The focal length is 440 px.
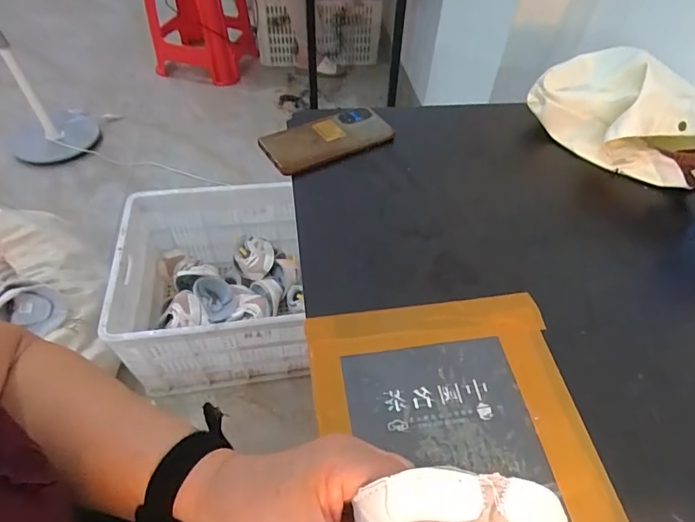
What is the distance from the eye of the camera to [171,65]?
2.012 m

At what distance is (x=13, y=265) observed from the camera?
1041mm

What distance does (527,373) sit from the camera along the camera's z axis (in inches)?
14.75

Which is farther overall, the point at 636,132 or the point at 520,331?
the point at 636,132

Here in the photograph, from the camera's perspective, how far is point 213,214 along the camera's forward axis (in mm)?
1215

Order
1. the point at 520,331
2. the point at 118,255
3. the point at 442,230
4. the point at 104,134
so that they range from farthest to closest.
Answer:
the point at 104,134 → the point at 118,255 → the point at 442,230 → the point at 520,331

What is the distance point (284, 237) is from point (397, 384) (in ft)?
3.071

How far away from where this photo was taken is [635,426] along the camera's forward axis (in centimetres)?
35.2

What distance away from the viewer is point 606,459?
1.114 ft

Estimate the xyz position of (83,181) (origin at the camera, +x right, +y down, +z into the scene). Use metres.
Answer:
(-0.946, -0.287, 1.617)

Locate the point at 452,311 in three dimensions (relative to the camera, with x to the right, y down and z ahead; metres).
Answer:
(0.100, 0.048, 0.413)

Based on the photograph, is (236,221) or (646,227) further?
(236,221)

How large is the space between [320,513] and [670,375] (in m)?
0.339

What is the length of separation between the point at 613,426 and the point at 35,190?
1907 millimetres

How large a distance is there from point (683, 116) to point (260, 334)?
2.760 ft

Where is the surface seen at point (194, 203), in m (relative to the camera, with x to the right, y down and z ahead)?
(-0.402, -0.154, 1.173)

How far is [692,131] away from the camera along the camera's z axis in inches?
20.79

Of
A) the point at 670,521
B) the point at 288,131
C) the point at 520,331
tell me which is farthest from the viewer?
the point at 288,131

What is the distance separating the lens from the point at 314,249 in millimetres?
440

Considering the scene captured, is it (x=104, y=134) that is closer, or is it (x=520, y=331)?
(x=520, y=331)

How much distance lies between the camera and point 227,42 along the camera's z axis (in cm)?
186.1

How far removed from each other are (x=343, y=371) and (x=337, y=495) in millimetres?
132

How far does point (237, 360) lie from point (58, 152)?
1.224 m
